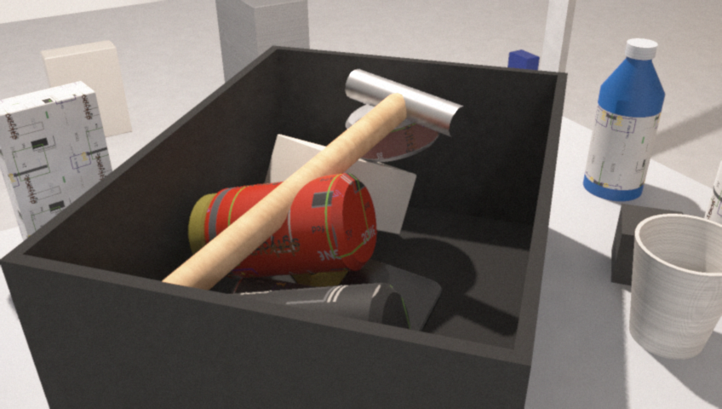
Prompt: What depth would a depth sensor at the camera report for the jar at (306,233), in mm?
Response: ~498 millimetres.

Prompt: What depth would a depth sensor at the camera report for the hammer at (326,163), in mm?
Response: ~531 millimetres.

Prompt: What depth would a depth sensor at the camera report for the box at (50,151), in mm?
Response: ~631 millimetres.

Prompt: What depth would a depth sensor at the camera report for pixel (230,223), in mm?
Response: ~525 millimetres.

Prompt: What depth would a depth sensor at the camera report for pixel (442,187), in mm?
Response: ~739 millimetres.

Prompt: What depth would a depth sensor at the camera report for the cup at (672,292), in mm?
Response: ~524 millimetres.

Prompt: Which of pixel (621,232) or pixel (420,197) is the shorter distance from the camera?
Response: Pixel (621,232).

